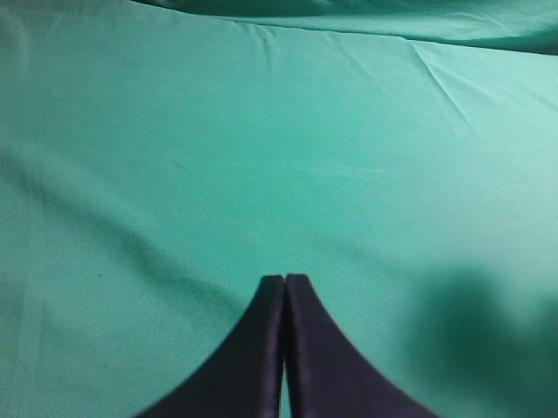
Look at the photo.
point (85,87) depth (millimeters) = 421
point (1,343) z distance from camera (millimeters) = 244
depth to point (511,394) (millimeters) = 245
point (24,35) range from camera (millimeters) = 471
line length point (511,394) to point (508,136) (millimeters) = 279
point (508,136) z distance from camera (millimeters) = 439
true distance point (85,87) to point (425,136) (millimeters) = 334
